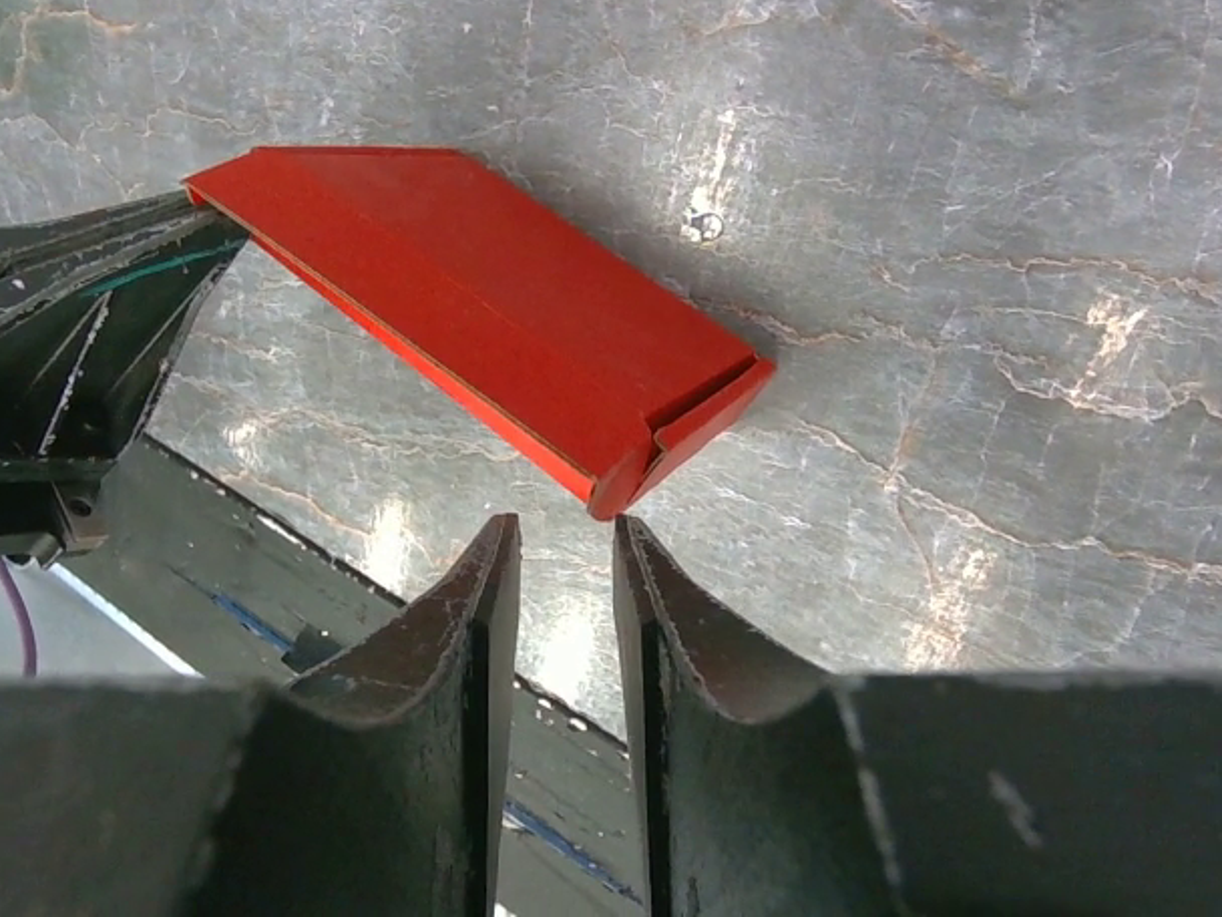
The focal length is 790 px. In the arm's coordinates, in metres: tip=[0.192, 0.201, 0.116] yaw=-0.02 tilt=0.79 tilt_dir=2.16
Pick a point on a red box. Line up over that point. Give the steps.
Red box: at (589, 364)
Where the gripper would land: (622, 493)
Error right in the image: about -0.012 m
Error up in the image: about 0.027 m
Image right, in the arm's axes = (cos(yaw), sin(yaw)) = (cos(-0.02), sin(-0.02)) = (1.000, -0.020)
Image up, in the arm's axes = (-sin(yaw), cos(yaw)) = (0.020, 1.000)
Move = error right * image right + error up * image up = -0.012 * (1.000, -0.020) + 0.027 * (0.020, 1.000) = (-0.011, 0.027) m
Goal = tip + move = (0.192, 0.201) + (-0.011, 0.027) = (0.181, 0.228) m
Distance to move = sqrt((-0.011)^2 + 0.027^2) = 0.029 m
Lined up already (within 0.02 m)? 0.029 >= 0.02, so no
